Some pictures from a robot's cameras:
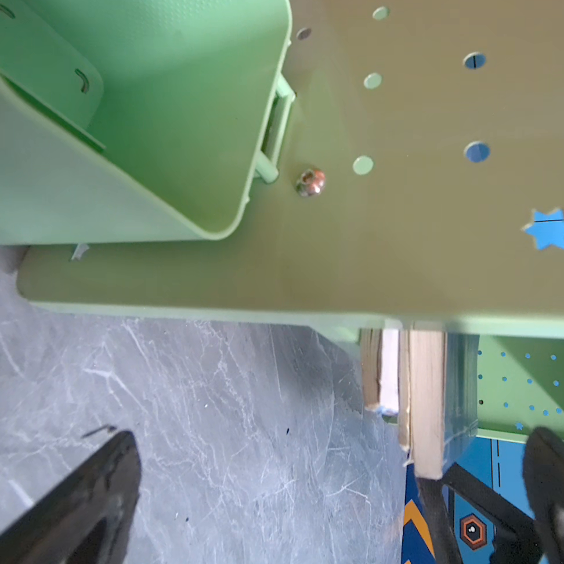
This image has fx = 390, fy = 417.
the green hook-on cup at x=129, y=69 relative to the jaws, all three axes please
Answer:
left by 87mm, up by 70mm, forward by 113mm
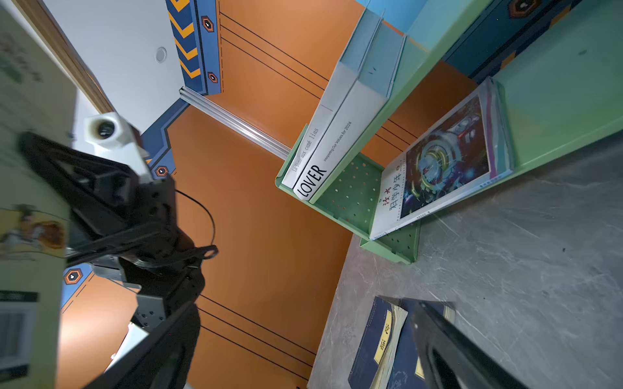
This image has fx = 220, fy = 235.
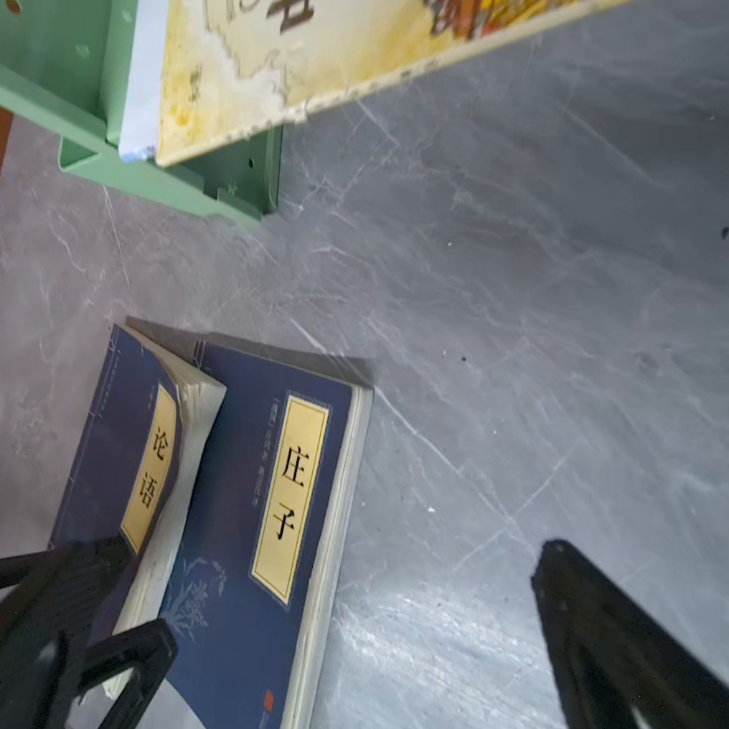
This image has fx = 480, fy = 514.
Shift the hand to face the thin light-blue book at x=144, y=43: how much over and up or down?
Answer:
left by 71mm, up by 85mm
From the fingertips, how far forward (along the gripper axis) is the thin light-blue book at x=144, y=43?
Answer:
152mm
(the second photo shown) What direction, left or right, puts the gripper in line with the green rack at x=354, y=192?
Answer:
right
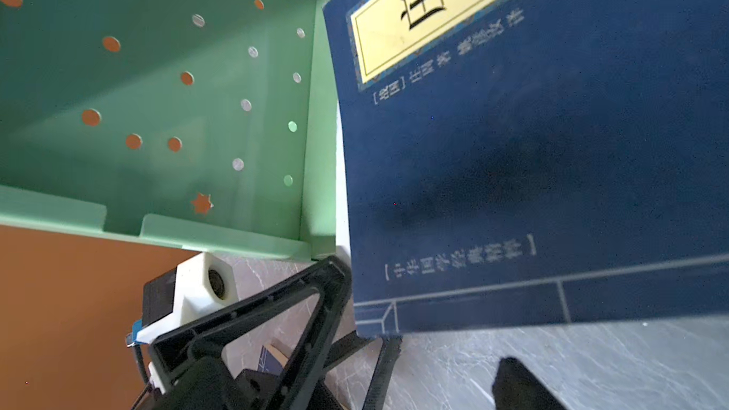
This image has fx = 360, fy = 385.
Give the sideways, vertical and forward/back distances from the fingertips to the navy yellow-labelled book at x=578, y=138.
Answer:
right by 54mm, up by 55mm, forward by 22mm
